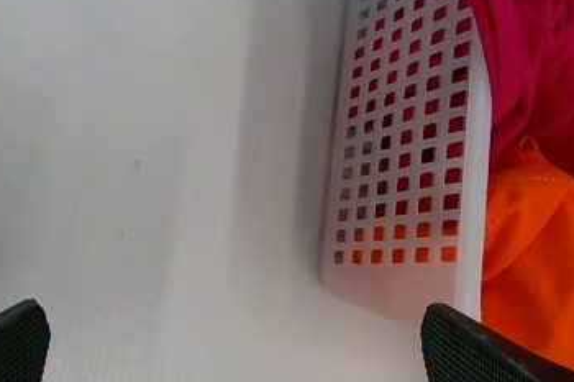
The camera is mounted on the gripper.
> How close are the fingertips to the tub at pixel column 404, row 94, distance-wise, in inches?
That's about 6.9 in.
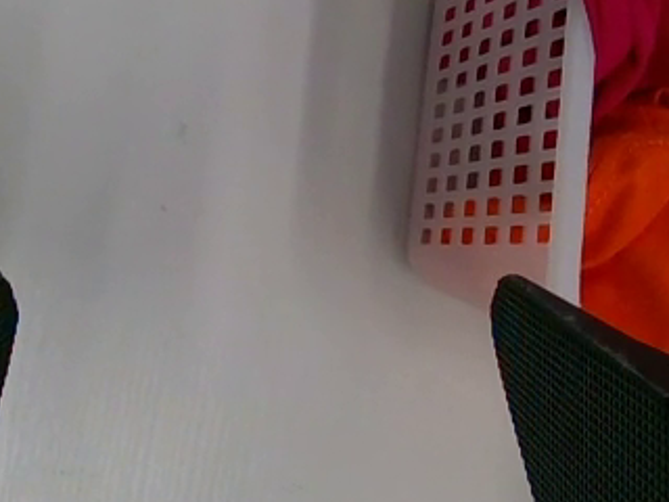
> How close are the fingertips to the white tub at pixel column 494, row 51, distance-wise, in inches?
That's about 7.6 in.
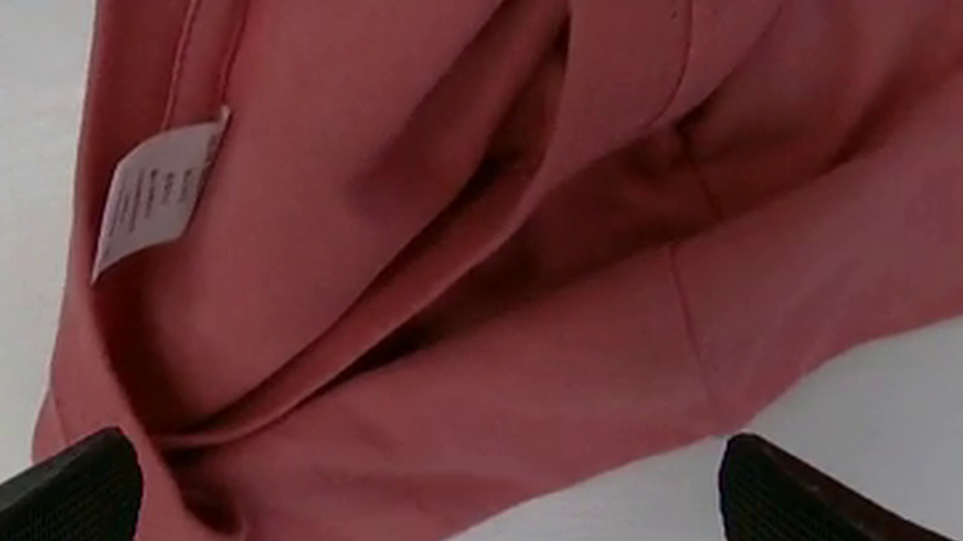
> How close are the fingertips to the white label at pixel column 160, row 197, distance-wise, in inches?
That's about 3.0 in.
